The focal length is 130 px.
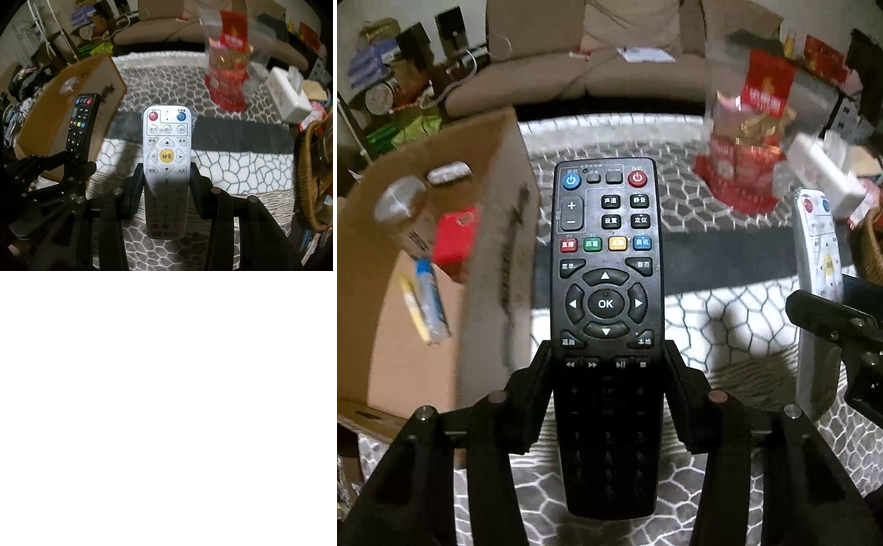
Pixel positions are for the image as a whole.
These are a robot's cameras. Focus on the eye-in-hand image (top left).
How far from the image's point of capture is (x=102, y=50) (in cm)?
105.7

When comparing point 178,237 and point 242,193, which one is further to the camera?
point 242,193

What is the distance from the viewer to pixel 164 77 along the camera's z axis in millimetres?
423

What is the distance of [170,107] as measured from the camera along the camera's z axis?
10.9 centimetres

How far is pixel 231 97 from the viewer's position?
0.284m

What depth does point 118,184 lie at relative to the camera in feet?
0.900

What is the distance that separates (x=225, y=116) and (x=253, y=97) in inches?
5.64

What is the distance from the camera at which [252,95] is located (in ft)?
1.100

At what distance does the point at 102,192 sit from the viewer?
26.8cm

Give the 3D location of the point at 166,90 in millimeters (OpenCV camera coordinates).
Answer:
(3, -140, 389)

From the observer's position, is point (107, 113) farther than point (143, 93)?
No

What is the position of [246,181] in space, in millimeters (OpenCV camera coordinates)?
(182, 105, 233)

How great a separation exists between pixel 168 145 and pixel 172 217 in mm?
69

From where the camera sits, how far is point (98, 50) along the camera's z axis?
3.472 feet

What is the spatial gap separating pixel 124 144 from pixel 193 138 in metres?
0.174

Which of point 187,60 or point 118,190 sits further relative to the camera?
point 187,60

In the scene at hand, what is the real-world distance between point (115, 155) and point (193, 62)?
439 millimetres
